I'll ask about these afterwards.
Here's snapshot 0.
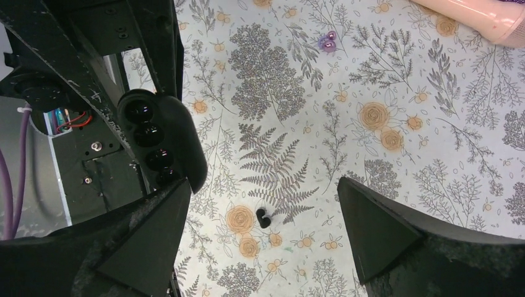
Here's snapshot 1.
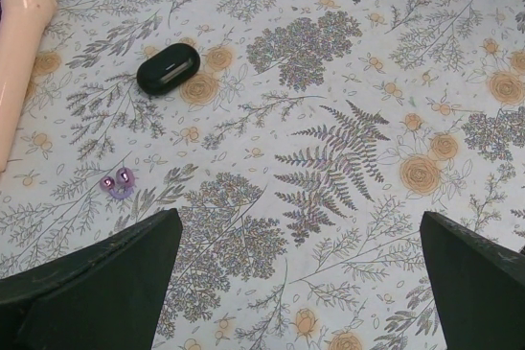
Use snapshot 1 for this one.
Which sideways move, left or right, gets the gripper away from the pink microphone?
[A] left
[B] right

[B] right

